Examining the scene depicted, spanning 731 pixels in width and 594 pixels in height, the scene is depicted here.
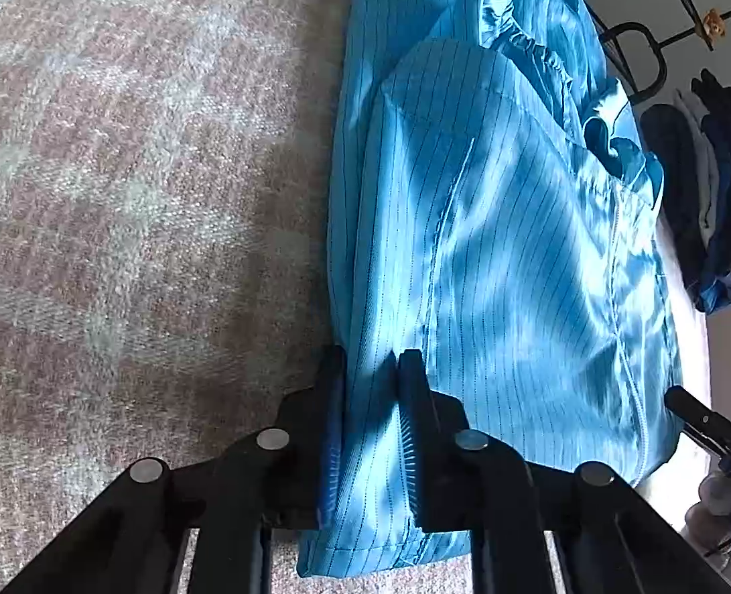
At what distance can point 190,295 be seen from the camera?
11.0 centimetres

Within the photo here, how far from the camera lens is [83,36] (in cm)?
9.7

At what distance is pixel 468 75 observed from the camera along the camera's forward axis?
5.15 inches

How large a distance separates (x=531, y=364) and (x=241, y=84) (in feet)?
0.525

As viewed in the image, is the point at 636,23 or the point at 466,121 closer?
the point at 466,121

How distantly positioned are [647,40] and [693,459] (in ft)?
4.081

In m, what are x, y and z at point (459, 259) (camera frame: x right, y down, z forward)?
(0.033, -0.013, 0.144)

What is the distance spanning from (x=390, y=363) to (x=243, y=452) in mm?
55

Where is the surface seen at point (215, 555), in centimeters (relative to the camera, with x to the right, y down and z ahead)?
(-2.2, 4.0, 5.1)

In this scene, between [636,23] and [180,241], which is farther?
[636,23]

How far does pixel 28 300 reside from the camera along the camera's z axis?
0.277 feet

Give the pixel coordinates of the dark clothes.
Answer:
[722, 207]

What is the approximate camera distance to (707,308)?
19.26 inches

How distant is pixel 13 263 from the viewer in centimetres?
8.3

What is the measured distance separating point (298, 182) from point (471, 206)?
0.062m

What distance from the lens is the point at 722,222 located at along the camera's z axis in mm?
379

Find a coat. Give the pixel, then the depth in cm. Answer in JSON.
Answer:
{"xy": [508, 234], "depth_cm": 15.7}

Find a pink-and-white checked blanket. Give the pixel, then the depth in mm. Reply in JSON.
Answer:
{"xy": [65, 167], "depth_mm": 93}

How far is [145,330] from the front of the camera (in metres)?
0.102

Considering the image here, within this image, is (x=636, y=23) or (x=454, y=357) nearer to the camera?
(x=454, y=357)
